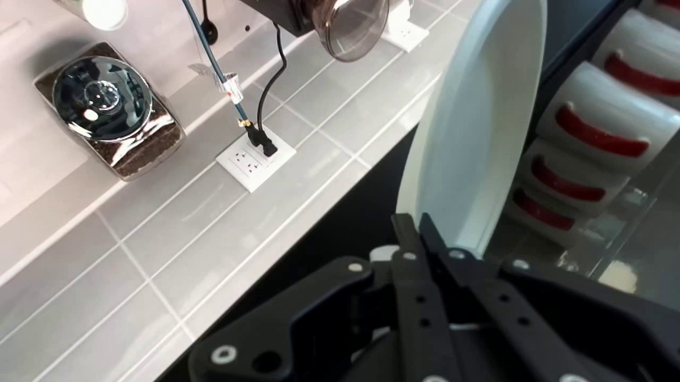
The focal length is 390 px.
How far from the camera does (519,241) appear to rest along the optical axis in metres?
0.589

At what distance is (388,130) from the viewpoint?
0.733m

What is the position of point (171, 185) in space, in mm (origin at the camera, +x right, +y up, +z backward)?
(-315, 15, -719)

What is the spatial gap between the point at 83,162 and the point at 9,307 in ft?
0.900

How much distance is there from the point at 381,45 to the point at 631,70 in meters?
0.513

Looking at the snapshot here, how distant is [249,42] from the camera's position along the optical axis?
86.4cm

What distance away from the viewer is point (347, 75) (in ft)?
2.623

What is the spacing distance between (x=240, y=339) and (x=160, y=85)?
0.785 meters

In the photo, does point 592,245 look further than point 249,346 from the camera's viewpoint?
Yes

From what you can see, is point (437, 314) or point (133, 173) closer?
point (437, 314)

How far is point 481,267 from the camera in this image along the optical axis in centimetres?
12.2

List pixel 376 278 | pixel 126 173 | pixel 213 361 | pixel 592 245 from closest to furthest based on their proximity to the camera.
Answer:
1. pixel 213 361
2. pixel 376 278
3. pixel 592 245
4. pixel 126 173

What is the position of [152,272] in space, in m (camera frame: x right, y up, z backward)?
(-0.314, -0.131, -0.645)

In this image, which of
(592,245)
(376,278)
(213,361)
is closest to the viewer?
(213,361)

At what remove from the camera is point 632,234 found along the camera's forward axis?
56.4 cm

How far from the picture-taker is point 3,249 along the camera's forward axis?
68.5cm

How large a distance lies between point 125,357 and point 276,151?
40.9 centimetres

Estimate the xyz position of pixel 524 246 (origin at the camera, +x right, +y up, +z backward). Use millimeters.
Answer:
(273, -80, -586)

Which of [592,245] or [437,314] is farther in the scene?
[592,245]

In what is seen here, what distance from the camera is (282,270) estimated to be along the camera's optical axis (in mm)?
280

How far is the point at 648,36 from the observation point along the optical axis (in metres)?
0.397

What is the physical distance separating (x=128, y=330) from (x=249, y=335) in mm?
628

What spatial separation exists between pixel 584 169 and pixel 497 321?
40.7 cm
